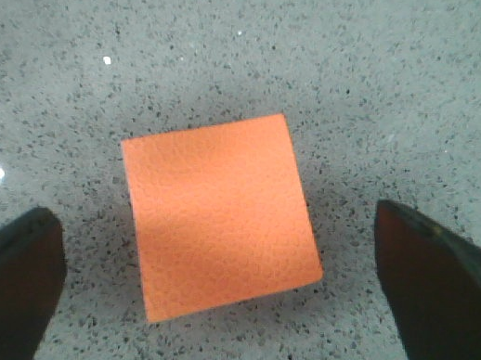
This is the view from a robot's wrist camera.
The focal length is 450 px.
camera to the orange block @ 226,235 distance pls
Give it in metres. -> From the lens, the orange block @ 226,235 is about 0.147 metres away.
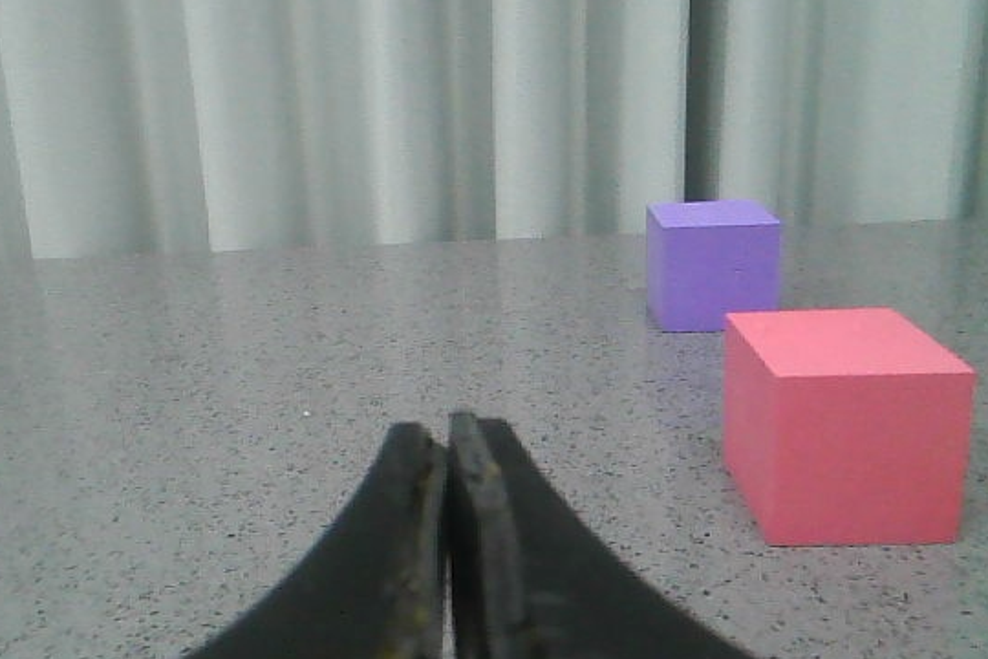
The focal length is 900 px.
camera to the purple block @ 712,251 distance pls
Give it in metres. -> From the lens, the purple block @ 712,251 is about 0.476 metres away.
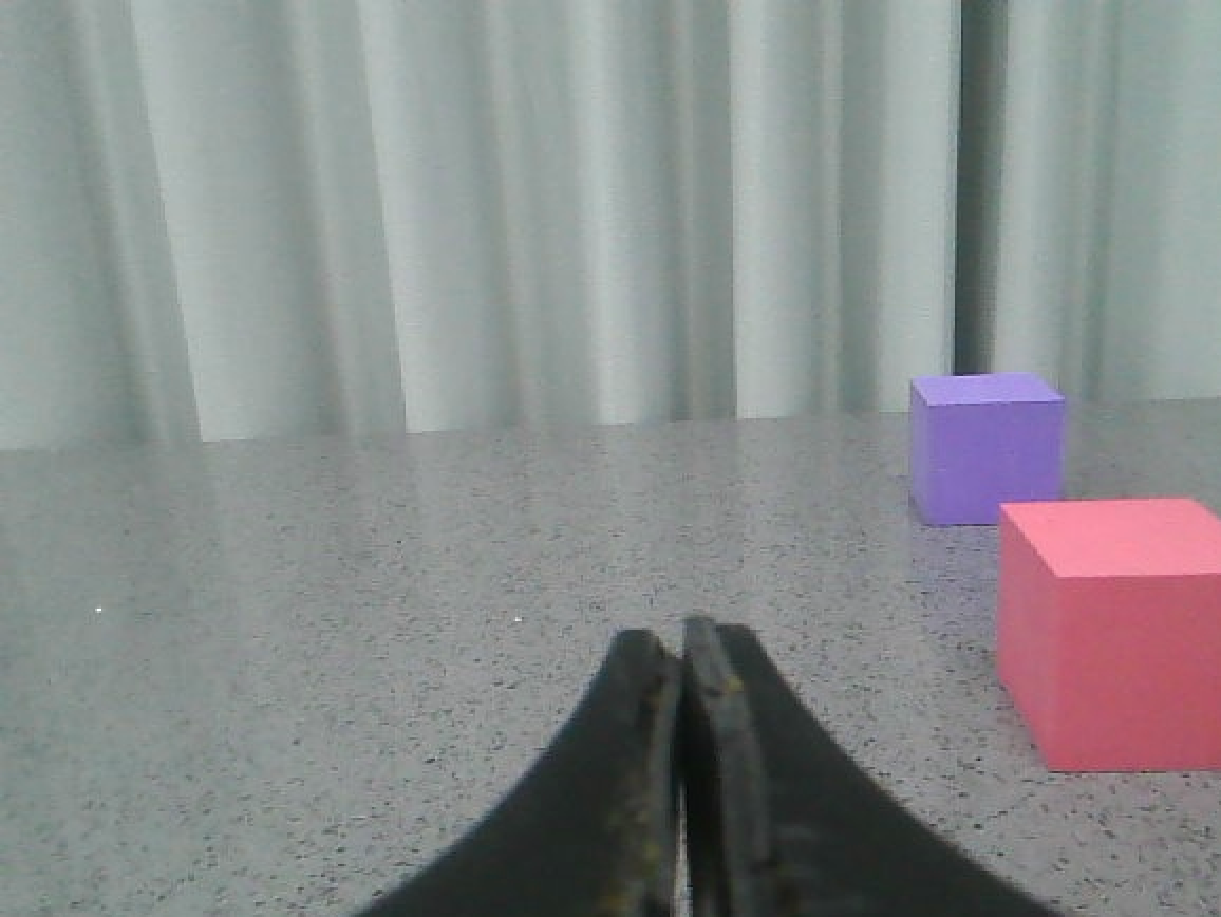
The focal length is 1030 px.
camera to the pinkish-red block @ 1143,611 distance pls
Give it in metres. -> From the lens, the pinkish-red block @ 1143,611 is about 0.282 metres away.
